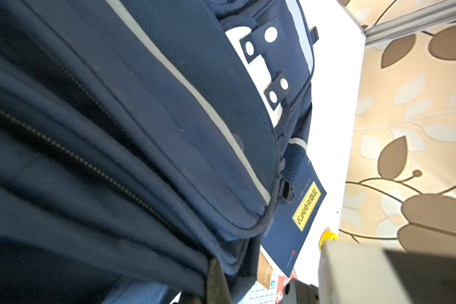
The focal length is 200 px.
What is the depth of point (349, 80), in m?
0.506
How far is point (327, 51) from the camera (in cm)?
44.0
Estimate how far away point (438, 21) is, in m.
0.468
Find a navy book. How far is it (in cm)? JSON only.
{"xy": [285, 234], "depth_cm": 32.6}
